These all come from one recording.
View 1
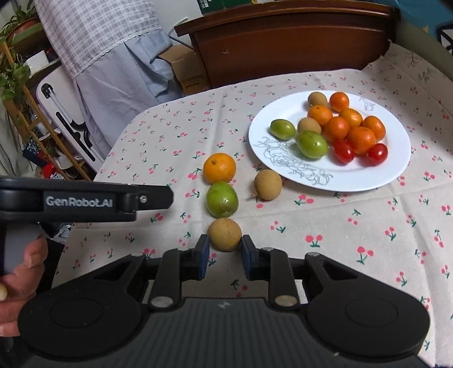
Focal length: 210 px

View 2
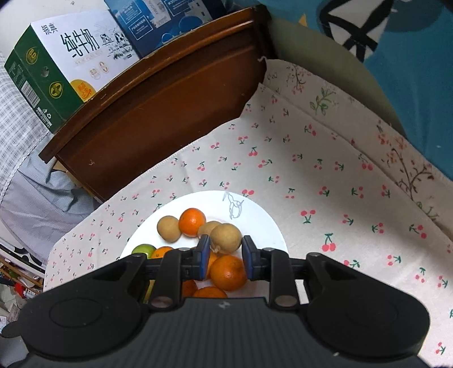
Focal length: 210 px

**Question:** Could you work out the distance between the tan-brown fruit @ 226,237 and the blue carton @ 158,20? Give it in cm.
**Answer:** 51.8 centimeters

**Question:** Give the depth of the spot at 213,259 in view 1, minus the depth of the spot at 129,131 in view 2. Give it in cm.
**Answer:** -16.5 centimeters

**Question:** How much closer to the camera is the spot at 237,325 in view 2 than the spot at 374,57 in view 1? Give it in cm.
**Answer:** 25.0 centimeters

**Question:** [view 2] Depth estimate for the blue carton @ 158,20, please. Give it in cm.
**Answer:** 36.6 centimeters

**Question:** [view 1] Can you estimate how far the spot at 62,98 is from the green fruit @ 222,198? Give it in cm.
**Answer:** 83.6 centimeters

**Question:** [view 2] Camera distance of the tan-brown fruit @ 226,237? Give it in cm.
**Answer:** 14.8 centimeters

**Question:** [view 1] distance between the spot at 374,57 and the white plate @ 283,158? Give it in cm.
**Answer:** 37.2 centimeters

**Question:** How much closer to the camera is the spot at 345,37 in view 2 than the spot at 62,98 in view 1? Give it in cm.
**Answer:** 47.9 centimeters

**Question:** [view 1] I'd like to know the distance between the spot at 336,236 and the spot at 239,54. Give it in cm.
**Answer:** 42.0 centimeters

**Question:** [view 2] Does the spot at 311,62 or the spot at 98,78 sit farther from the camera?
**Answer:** the spot at 98,78

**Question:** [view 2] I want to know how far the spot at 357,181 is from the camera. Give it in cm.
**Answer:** 17.1 centimeters

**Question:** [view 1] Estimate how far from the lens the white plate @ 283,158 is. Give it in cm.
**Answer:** 21.0 centimeters

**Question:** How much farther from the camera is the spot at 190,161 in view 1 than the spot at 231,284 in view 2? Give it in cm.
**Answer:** 11.4 centimeters

